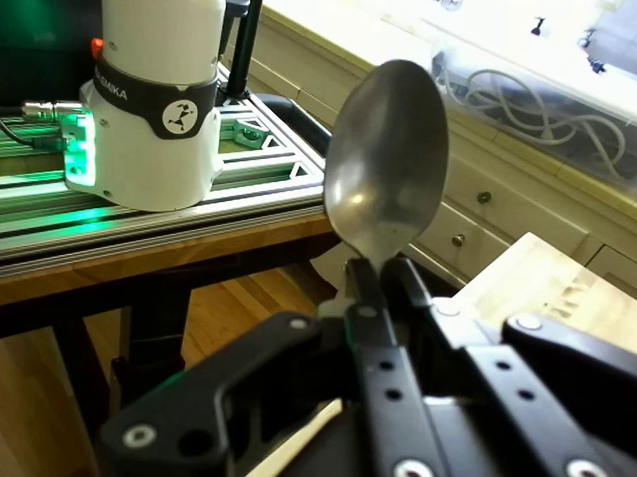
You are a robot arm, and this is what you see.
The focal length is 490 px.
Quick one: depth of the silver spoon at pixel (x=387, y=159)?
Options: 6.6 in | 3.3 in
6.6 in
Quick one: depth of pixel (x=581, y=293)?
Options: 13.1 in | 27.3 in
27.3 in
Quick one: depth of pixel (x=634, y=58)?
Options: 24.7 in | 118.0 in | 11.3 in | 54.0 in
54.0 in
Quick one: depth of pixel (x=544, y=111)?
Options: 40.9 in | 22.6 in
40.9 in
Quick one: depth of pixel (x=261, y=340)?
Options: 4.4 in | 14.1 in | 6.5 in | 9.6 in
4.4 in
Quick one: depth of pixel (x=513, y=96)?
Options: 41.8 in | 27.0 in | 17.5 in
41.8 in
